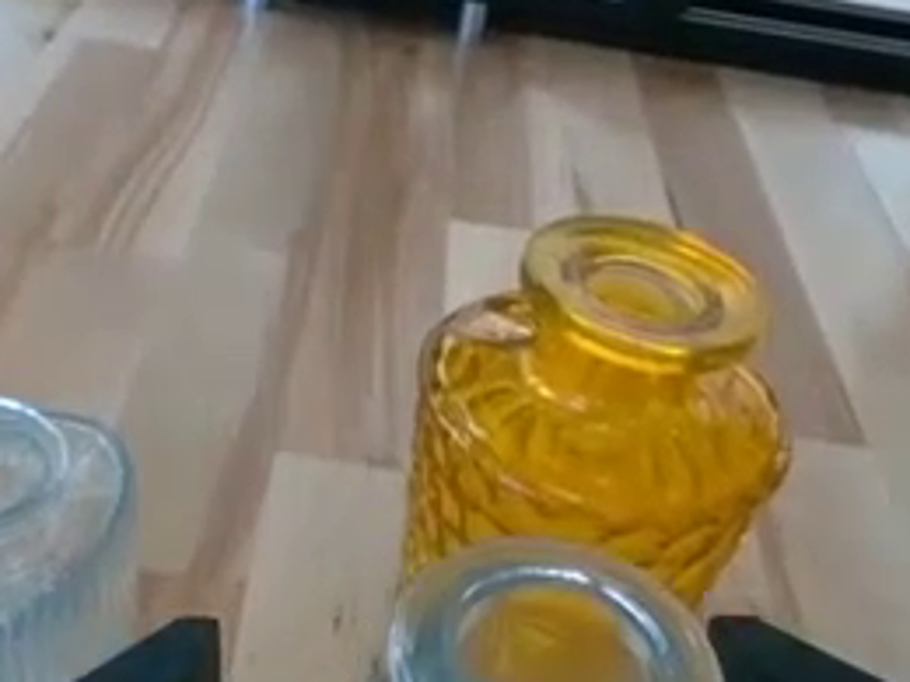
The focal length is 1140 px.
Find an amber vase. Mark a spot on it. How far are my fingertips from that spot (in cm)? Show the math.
Where the fingertips would meet: pixel (480, 673), depth ≈ 11.0 cm
Amber vase: pixel (596, 414), depth ≈ 20.1 cm
Forward = object depth − fingertip depth = 20.1 − 11.0 = 9.1 cm
Right of the fingertips ≈ 2.9 cm
Down from the fingertips ≈ -3.0 cm
Distance = √(forward² + right² + down²) = √(9.1² + 2.9² + (-3.0)²) = 10.0 cm
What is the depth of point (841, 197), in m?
0.476
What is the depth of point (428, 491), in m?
0.225
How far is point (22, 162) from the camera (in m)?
0.411
